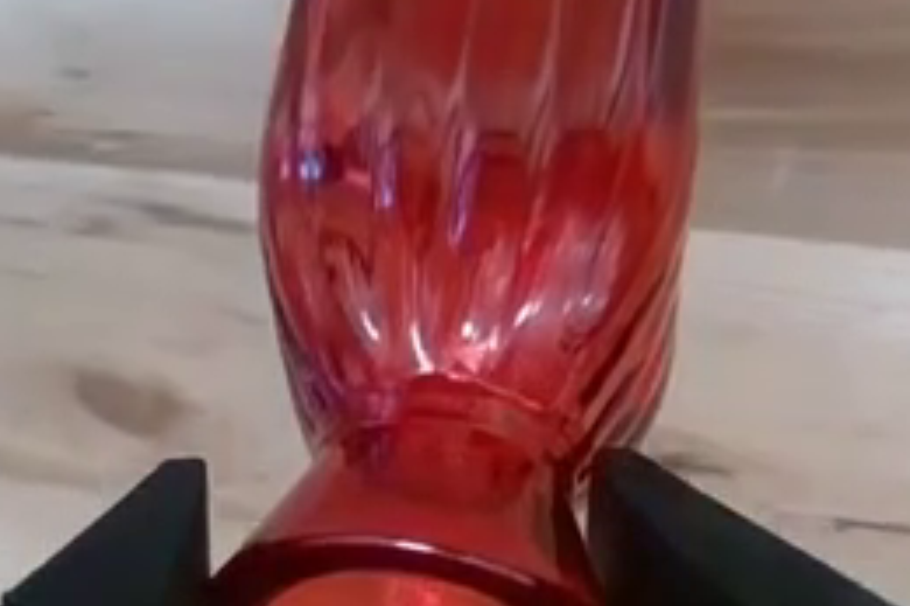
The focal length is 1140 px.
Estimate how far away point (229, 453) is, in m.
0.285
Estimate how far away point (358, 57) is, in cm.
12.0
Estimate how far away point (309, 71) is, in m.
0.122
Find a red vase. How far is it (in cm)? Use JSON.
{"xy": [484, 103], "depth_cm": 11.5}
